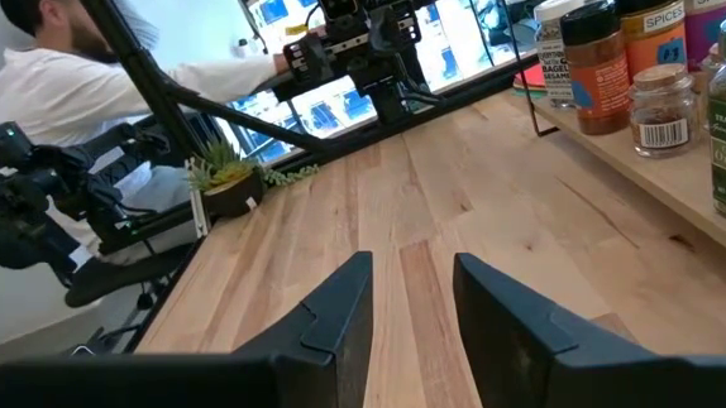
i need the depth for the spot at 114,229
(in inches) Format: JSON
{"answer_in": 33.1}
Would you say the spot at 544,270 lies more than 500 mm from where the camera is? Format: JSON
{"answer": false}
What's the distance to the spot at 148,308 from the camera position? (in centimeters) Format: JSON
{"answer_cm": 54.8}
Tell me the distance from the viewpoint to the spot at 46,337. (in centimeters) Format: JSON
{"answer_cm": 220.8}
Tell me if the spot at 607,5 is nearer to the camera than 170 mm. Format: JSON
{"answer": false}
